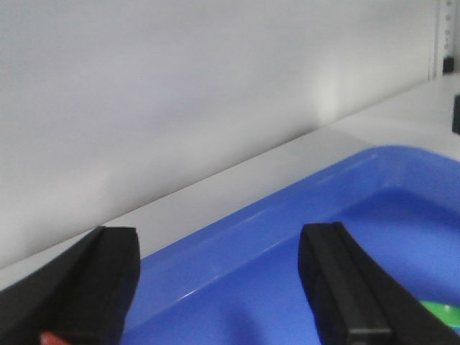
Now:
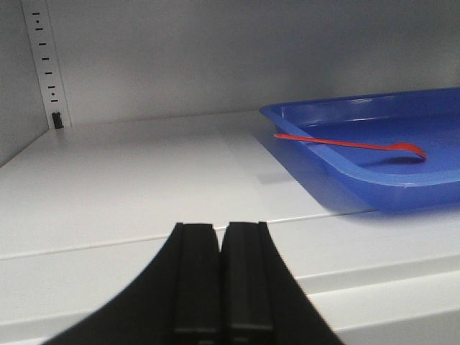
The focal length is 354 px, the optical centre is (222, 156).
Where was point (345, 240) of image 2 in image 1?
out of view
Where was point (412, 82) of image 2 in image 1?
[283, 128]
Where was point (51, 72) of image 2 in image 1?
out of view
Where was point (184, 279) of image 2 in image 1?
on the gripper
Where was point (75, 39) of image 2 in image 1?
out of view
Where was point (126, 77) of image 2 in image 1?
out of view
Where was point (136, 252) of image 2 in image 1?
out of view
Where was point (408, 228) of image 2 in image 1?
out of view
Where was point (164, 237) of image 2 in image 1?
out of view
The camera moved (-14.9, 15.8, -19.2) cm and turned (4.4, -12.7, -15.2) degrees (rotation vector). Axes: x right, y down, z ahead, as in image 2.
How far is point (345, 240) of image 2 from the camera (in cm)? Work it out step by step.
Same point in image 1: out of view, so can't triangulate
Depth by eye: about 20.3 cm
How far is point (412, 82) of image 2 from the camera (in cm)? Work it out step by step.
Same point in image 1: (283, 128)
Lens distortion: small
Corrected for the turn = (283, 128) rotated by (-4.4, 12.7, 15.2) degrees = (369, 183)
Parallax in y = 183 - 82 = 101 px
Pixels from centre = 183 - 156 = 27 px
Depth = (focal length * move down - pixels from centre * move ahead) / parallax = (354 * 15.8 - 27 * (-19.2)) / 101 = (5593.2 - (-518.4)) / 101 = 6111.6 / 101 = 60.5 cm
